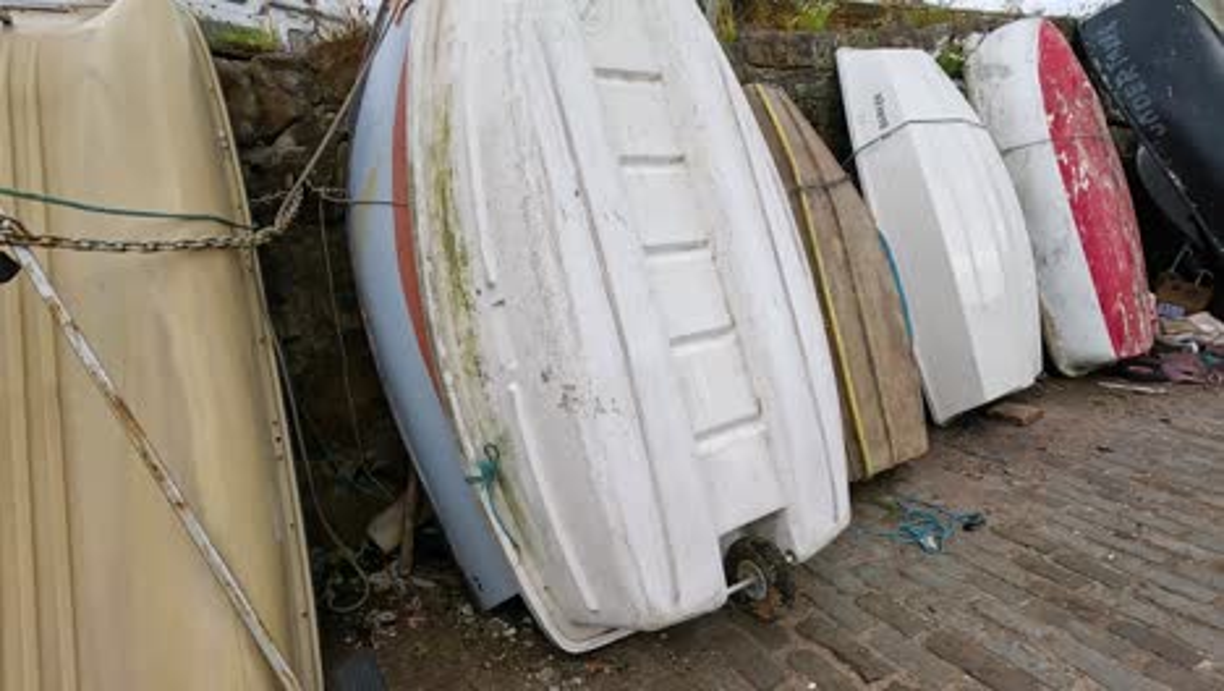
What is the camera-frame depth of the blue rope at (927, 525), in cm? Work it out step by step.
Edge pixels: (881, 502), (986, 522)
Physical size parallel to the image plane ≈ 33.3 cm
Size in pixels = √((986 − 881)² + (522 − 502)²) = 107 px
Focal length ≈ 760 px
Depth = focal length × physical size ÷ size in pixels = 760 × 33.3 ÷ 107 = 236.5 cm
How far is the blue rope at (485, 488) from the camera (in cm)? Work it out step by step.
Edge pixels: (485, 444), (507, 549)
Physical size parallel to the image plane ≈ 24.0 cm
Size in pixels = √((507 − 485)² + (549 − 444)²) = 107 px
Depth = focal length × physical size ÷ size in pixels = 760 × 24.0 ÷ 107 = 170.5 cm
